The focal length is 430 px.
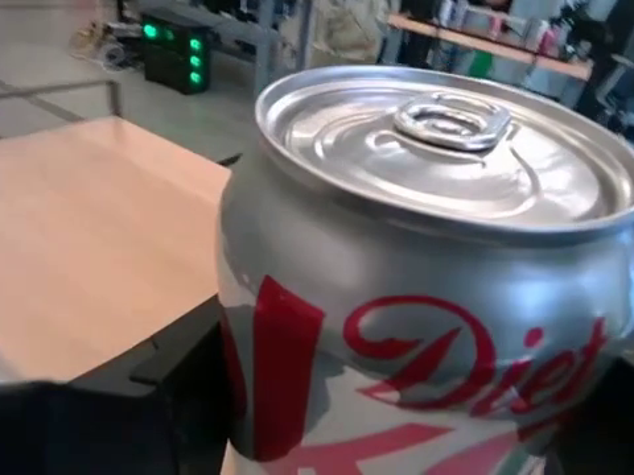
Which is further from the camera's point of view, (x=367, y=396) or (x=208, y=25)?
(x=208, y=25)

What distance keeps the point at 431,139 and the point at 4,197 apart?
29.7 centimetres

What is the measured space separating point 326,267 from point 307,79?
0.144 ft

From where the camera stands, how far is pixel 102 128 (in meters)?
0.38

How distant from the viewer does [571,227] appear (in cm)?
5.9

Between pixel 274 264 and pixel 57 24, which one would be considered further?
pixel 57 24

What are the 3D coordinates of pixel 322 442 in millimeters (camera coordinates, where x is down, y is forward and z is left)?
(32, 67, -1)

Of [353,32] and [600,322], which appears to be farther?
[353,32]

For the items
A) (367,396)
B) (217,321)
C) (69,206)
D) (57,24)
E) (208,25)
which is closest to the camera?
(367,396)

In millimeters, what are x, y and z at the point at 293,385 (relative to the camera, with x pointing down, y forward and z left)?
(23, 65, 3)

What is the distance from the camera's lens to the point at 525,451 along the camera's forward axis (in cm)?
6.7

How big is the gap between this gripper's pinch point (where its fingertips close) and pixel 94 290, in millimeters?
176

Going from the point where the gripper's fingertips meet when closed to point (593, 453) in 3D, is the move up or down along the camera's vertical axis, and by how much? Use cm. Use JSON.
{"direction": "down", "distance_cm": 2.0}

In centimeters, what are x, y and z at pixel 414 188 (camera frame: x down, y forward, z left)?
(-0.8, 6.7, -1.5)

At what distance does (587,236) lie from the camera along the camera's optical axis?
6.1 cm

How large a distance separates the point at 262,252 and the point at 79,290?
197mm

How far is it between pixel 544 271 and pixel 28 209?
0.984 ft

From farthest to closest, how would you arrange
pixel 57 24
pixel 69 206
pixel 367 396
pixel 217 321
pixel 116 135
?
pixel 57 24 → pixel 116 135 → pixel 69 206 → pixel 217 321 → pixel 367 396

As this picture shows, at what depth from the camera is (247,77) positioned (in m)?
3.31

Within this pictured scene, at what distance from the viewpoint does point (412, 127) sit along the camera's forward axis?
0.08m

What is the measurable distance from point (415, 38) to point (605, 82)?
1.45m

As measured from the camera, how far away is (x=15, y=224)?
0.26m

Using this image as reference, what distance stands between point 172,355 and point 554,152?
3.04 inches

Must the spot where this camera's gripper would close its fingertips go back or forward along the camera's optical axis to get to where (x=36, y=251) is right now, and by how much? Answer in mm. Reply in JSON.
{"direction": "forward", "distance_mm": 135}

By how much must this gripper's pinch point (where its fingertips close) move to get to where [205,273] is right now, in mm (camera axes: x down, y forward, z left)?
(3, 140, 80)

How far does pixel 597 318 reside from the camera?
62 mm

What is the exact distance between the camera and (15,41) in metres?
3.38
